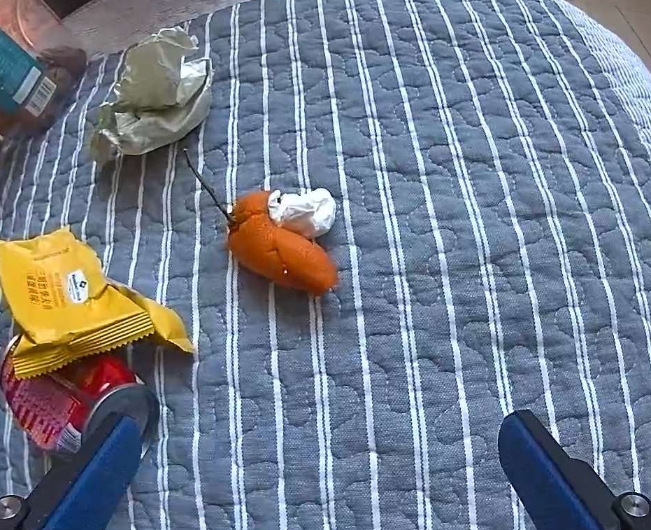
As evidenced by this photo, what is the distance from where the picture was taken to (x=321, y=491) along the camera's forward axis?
0.174 meters

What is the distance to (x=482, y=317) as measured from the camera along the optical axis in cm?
19.3

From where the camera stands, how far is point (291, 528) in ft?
0.557

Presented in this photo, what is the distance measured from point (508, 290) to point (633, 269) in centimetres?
7.5

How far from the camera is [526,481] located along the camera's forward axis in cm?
8.7

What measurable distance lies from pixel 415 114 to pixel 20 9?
0.308 m

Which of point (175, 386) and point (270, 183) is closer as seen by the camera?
point (175, 386)

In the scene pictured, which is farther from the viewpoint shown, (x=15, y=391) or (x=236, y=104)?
(x=236, y=104)

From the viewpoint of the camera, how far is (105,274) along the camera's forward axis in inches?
9.39

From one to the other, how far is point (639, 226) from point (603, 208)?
0.078 ft

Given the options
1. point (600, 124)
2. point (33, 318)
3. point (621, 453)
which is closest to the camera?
point (621, 453)

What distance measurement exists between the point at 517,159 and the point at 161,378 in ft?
0.739

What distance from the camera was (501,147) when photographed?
0.221 metres

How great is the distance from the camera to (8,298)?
0.181 m

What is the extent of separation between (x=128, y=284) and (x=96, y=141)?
102 mm

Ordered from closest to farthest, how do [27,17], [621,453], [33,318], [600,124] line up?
1. [621,453]
2. [33,318]
3. [600,124]
4. [27,17]

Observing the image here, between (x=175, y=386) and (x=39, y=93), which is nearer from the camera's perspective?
(x=175, y=386)

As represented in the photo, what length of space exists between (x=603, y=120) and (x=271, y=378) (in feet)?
0.805

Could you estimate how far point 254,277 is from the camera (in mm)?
221

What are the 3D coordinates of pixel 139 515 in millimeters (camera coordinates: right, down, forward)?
(-97, 129, 182)

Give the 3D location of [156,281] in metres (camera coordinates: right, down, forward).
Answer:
(-0.095, 0.009, 0.230)

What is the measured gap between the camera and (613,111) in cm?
21.7

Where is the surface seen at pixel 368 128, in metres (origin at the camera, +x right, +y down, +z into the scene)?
(0.025, -0.079, 0.241)
